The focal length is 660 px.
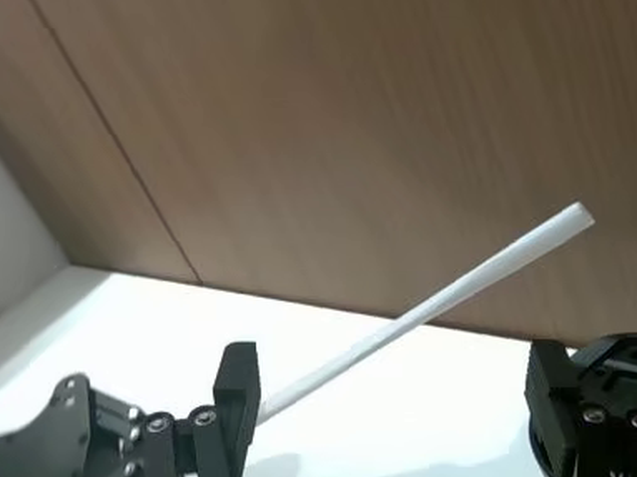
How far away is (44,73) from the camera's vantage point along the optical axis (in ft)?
2.308

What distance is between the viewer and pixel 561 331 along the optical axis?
0.457m

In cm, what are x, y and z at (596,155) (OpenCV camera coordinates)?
(15.4, -4.6, 35.3)

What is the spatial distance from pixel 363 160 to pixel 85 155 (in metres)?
0.417

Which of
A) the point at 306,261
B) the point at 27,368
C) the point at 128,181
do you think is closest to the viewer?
the point at 306,261

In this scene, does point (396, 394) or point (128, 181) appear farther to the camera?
point (128, 181)

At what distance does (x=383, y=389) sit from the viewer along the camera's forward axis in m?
0.500

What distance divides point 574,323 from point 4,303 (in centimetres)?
83.4

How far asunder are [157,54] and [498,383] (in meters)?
0.380

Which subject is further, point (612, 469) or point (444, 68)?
point (444, 68)

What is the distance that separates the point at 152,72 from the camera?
22.55 inches

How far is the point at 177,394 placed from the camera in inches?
24.18

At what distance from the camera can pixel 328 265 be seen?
1.933ft

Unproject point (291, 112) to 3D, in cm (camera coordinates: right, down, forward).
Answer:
(-2.0, -9.5, 49.1)

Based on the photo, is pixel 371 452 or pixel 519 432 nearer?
pixel 519 432

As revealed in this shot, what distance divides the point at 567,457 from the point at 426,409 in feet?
1.085

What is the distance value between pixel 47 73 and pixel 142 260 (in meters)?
0.260

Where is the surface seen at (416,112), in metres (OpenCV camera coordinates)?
(0.063, -0.081, 0.415)

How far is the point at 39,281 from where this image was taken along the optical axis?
100.8 centimetres

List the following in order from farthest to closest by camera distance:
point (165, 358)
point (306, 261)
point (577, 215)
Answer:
1. point (165, 358)
2. point (306, 261)
3. point (577, 215)

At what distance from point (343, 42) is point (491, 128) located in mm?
111

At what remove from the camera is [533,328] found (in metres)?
0.473

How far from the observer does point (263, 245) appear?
2.094 feet
